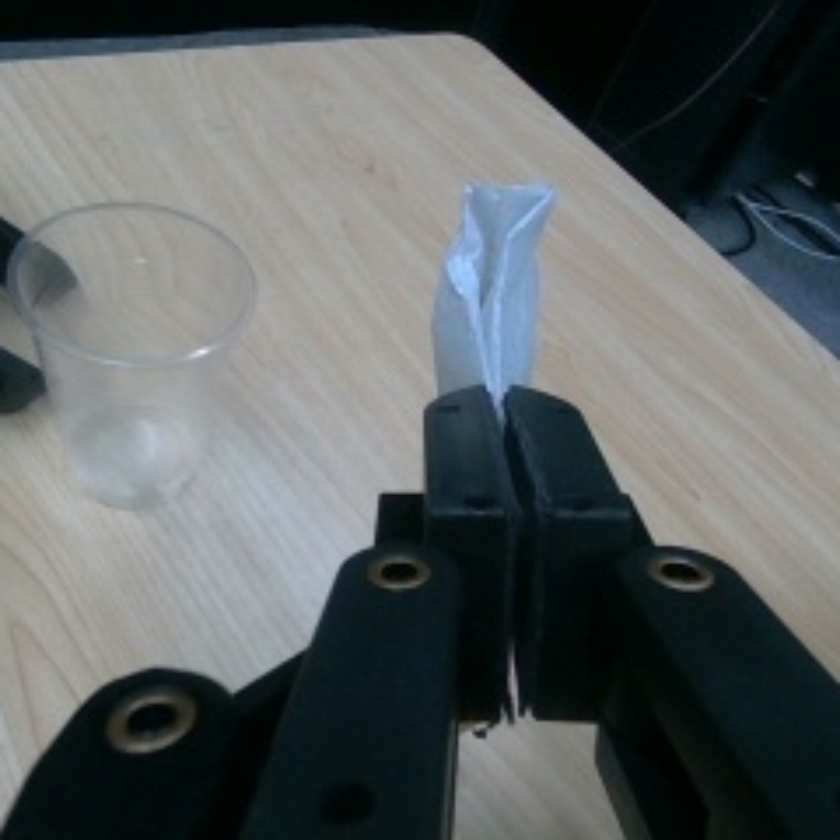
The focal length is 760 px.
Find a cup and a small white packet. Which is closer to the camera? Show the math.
Cup: pixel (127, 274), depth ≈ 25.8 cm
Small white packet: pixel (484, 316), depth ≈ 12.6 cm
Compare the depths: 12.6 < 25.8
Answer: small white packet
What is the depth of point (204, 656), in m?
0.254
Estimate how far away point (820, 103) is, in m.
1.562
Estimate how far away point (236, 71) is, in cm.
48.4
